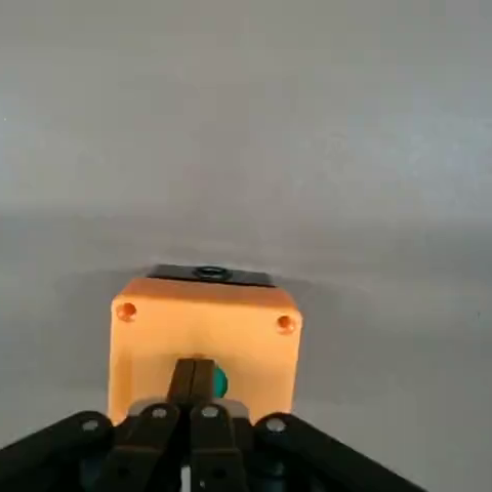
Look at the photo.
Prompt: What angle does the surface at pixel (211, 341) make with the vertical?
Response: 85 deg

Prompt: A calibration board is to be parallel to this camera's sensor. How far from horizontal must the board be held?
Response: 8 deg

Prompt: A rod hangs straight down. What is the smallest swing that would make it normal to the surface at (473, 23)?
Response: 0 deg

